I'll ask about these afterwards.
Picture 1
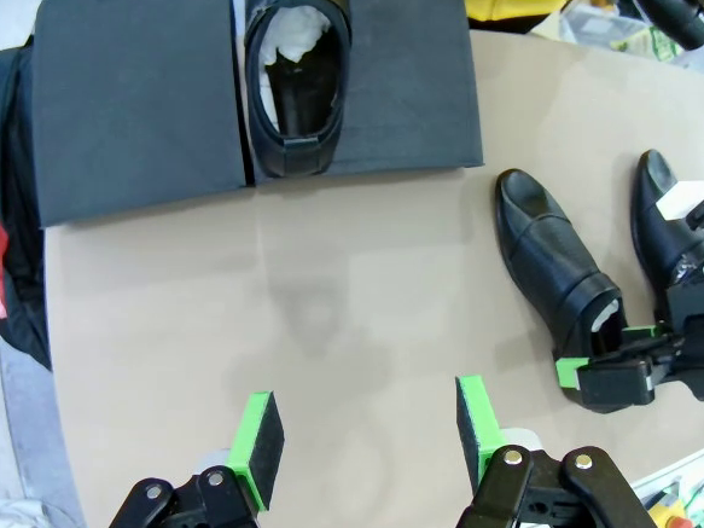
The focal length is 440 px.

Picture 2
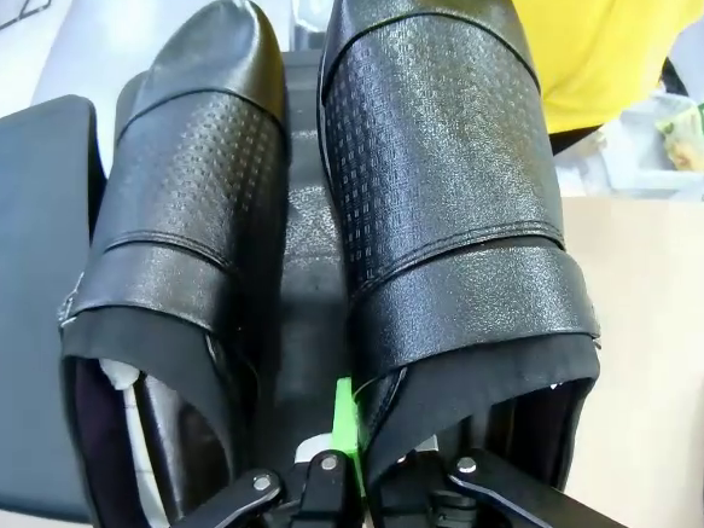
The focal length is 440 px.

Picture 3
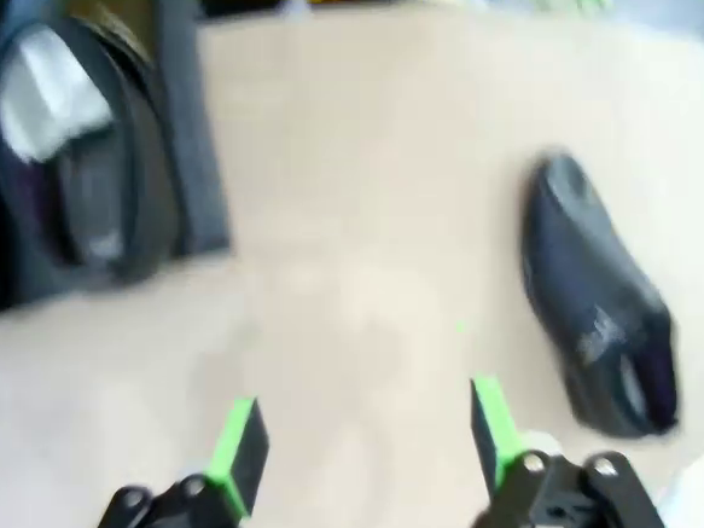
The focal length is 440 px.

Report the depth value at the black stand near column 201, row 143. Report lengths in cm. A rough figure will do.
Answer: 24 centimeters
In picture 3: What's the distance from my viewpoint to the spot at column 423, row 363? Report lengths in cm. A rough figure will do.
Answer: 33 centimeters
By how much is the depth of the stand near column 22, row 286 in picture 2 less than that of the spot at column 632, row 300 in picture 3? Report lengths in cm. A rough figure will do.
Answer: 8 centimeters
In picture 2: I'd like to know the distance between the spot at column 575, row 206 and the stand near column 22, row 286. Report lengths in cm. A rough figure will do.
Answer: 40 centimeters
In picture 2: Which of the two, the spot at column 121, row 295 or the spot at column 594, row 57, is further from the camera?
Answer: the spot at column 594, row 57
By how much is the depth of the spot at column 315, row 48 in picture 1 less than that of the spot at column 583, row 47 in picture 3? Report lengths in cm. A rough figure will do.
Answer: 6 centimeters
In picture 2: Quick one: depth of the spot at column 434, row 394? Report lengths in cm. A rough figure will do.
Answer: 9 centimeters
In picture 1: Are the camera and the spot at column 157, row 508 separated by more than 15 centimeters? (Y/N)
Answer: N
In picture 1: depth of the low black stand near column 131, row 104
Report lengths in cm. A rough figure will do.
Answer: 35 centimeters
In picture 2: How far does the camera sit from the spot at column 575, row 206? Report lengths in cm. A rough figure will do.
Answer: 33 centimeters
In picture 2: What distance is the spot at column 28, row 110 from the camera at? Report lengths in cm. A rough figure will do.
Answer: 20 centimeters
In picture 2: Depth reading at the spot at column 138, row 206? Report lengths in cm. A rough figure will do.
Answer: 14 centimeters
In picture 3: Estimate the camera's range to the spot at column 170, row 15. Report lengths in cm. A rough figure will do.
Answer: 22 centimeters
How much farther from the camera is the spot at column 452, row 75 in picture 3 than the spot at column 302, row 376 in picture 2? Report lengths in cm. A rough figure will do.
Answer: 15 centimeters
